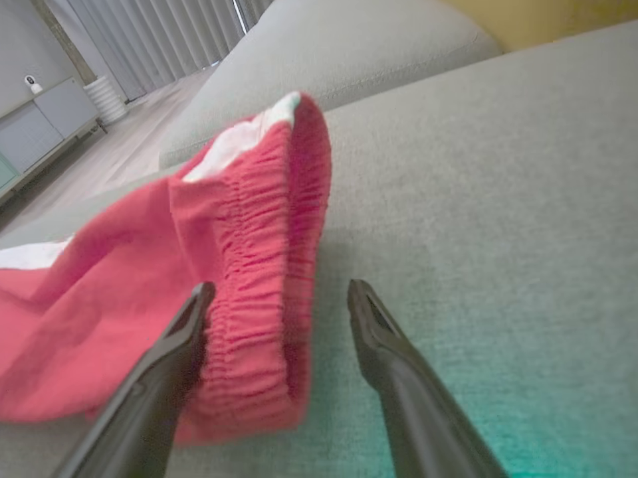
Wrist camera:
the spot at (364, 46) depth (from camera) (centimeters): 49.7
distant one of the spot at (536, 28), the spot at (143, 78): spot at (143, 78)
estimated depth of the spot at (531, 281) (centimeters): 11.2
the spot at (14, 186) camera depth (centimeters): 183.7
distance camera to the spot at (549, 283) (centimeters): 11.0
